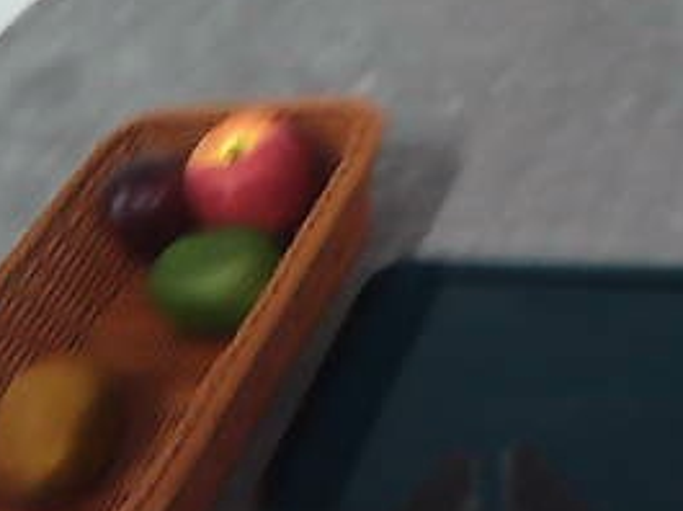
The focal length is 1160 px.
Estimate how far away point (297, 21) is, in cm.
86.1
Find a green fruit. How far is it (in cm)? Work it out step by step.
Position in the image: (210, 277)
Edges: (178, 326), (237, 228)
Size in the image = √((237 − 178)² + (326 − 228)²) = 114 px
True size ≈ 5.6 cm
Distance from the camera = focal length × true size ÷ size in the image = 1160 × 5.6 ÷ 114 = 57.0 cm
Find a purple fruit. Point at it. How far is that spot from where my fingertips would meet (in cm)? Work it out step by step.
Where the fingertips would meet: at (493, 487), depth ≈ 12.3 cm
Purple fruit: at (145, 210), depth ≈ 62.1 cm
Forward = object depth − fingertip depth = 62.1 − 12.3 = 49.8 cm
Right of the fingertips ≈ -18.2 cm
Down from the fingertips ≈ -2.9 cm
Distance = √(forward² + right² + down²) = √(49.8² + (-18.2)² + (-2.9)²) = 53.1 cm
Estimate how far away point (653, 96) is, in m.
0.655
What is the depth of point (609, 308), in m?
0.542
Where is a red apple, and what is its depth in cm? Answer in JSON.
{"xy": [253, 166], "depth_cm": 59.6}
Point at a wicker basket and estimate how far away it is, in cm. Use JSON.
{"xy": [65, 290], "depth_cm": 63.7}
